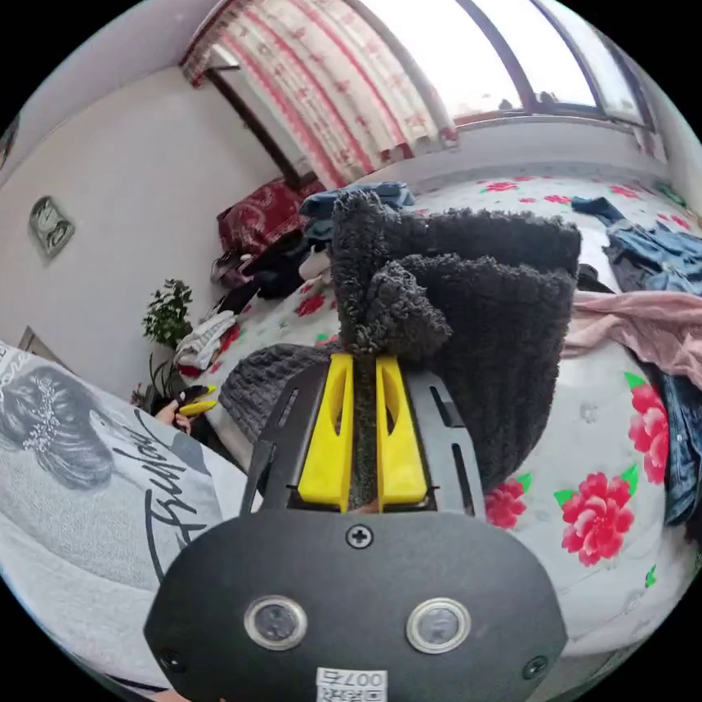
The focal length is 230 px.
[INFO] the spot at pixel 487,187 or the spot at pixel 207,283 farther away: The spot at pixel 207,283
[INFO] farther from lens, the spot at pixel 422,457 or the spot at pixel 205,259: The spot at pixel 205,259
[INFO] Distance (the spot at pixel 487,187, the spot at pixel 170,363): 238 cm
